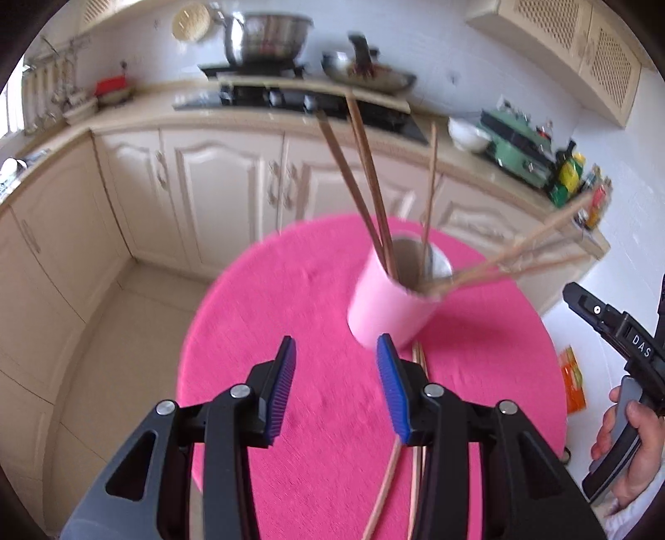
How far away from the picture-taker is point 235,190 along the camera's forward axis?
682 millimetres

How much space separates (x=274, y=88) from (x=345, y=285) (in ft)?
2.043

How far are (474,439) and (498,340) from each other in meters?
0.324

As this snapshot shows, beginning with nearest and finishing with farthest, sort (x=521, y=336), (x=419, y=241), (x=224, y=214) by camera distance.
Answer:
(x=419, y=241) < (x=521, y=336) < (x=224, y=214)

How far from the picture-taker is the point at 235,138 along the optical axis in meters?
0.556

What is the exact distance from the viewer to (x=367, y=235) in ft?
1.333

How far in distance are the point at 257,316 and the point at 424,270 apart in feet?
0.617

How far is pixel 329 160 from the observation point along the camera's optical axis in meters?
0.583

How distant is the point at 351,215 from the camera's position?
1.426ft

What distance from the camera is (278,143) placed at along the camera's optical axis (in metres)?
0.560

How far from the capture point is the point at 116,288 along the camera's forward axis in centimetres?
92.2

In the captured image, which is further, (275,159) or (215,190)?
(215,190)

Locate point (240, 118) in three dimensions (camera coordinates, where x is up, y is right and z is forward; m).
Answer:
(0.392, -0.232, 0.506)

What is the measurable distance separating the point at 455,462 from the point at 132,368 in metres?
1.171

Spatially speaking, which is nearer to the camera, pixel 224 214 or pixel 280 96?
pixel 280 96

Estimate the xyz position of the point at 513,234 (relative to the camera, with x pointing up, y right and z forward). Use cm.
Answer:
(13.4, 55.2, 64.4)

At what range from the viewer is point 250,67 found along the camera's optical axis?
0.517 metres

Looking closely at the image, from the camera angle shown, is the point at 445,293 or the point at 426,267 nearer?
the point at 445,293

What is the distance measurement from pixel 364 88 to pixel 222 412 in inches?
31.11

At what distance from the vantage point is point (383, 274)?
0.206 metres

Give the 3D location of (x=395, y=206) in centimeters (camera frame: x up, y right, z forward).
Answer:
(19.3, 16.4, 66.0)

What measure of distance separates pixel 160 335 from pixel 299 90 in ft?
3.462

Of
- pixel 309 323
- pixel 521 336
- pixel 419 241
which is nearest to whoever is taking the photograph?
pixel 419 241
